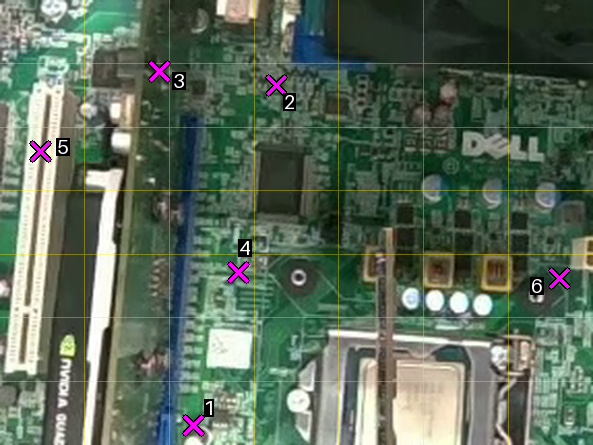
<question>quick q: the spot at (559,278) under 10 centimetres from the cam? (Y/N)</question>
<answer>N</answer>
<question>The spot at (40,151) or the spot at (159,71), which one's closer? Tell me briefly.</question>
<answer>the spot at (159,71)</answer>
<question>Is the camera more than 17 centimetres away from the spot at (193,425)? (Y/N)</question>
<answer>Y</answer>
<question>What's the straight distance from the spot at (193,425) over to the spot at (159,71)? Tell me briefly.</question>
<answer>Best guess: 11.2 centimetres.</answer>
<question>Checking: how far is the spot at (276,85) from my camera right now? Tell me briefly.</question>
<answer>Close to 26.2 centimetres.</answer>
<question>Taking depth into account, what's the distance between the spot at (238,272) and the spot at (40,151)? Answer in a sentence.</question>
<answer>That's roughly 6.9 centimetres.</answer>
